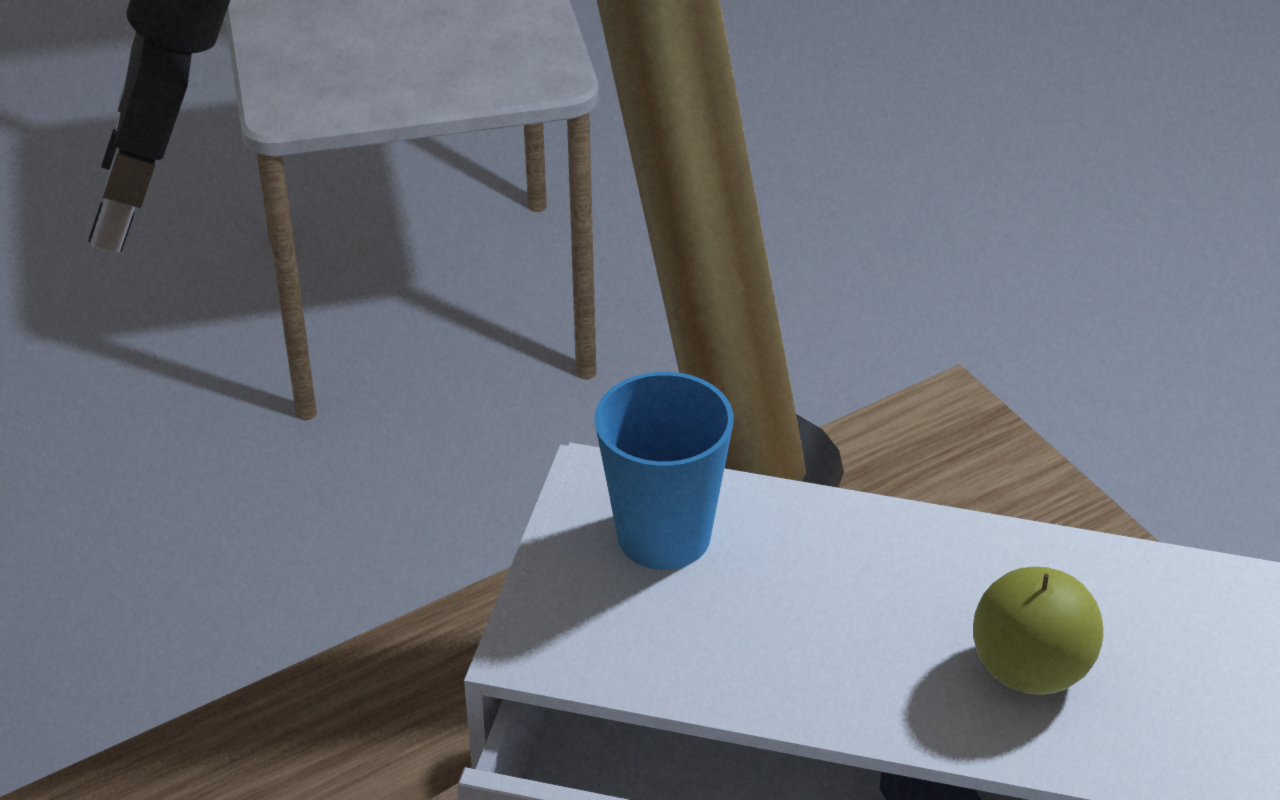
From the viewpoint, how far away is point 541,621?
4.158 feet

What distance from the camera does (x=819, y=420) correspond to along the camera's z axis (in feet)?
10.26

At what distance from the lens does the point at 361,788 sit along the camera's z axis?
1.77m

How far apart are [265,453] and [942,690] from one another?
1971mm

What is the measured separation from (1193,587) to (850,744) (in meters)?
0.22

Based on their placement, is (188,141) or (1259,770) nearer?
(1259,770)

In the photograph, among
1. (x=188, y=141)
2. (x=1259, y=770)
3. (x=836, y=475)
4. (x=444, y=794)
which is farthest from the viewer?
(x=188, y=141)

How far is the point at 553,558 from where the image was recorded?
130.2cm

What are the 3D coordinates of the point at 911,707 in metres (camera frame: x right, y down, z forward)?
(0.140, 0.159, 1.221)

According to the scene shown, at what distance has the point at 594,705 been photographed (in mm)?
1224

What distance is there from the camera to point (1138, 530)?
1.97 metres

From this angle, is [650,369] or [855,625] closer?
[855,625]

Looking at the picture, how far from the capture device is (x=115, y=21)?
3.86m

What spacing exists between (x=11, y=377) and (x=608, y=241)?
33.78 inches

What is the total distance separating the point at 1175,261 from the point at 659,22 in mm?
2029

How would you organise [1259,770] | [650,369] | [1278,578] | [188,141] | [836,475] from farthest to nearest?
1. [188,141]
2. [650,369]
3. [836,475]
4. [1278,578]
5. [1259,770]

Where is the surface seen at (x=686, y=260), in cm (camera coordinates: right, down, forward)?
(3.2, -9.5, 160.6)

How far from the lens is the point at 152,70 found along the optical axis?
1.66 meters

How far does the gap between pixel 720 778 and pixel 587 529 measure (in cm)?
15.6

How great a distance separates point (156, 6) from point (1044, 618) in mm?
822

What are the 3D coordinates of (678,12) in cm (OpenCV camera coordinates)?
(2.4, -24.4, 148.6)

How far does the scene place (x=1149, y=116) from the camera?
143.12 inches

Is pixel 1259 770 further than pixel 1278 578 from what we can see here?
No
